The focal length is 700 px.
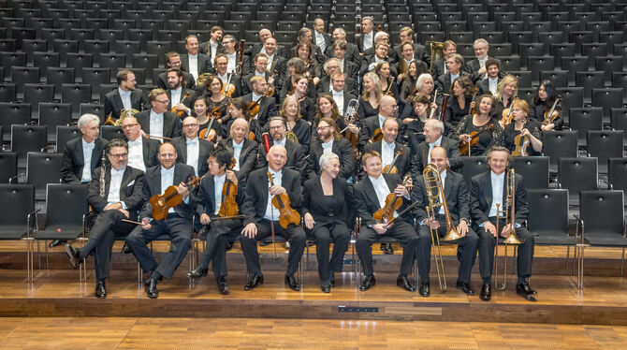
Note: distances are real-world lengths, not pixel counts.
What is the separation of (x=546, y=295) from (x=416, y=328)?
3.17 ft

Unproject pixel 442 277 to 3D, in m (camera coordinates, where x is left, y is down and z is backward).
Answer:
(-0.94, 0.75, -5.15)

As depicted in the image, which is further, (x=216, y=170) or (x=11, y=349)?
(x=216, y=170)

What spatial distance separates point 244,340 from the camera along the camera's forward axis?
14.3 ft

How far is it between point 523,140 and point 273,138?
6.60 feet

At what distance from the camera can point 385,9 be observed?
948 cm

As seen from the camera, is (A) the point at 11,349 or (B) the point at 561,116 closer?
(A) the point at 11,349

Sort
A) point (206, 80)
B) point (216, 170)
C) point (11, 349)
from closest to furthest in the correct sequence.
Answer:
point (11, 349) → point (216, 170) → point (206, 80)

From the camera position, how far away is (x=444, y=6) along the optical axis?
31.0ft

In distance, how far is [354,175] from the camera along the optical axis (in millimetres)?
5699

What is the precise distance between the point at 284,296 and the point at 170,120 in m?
2.04

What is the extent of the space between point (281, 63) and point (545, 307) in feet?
11.7

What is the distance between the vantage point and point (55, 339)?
434 centimetres

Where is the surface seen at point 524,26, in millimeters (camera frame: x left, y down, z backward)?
(-2597, -1825, -8664)

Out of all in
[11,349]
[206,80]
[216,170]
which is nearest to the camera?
[11,349]

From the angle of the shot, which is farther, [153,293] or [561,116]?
[561,116]

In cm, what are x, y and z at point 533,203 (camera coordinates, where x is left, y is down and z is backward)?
(-161, 21, -514)

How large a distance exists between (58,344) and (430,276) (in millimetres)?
2580

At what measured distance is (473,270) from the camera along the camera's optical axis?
527cm

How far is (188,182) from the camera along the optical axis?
5094mm

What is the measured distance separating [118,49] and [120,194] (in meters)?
3.55

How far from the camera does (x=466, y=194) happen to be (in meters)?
5.05

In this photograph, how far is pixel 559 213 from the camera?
201 inches
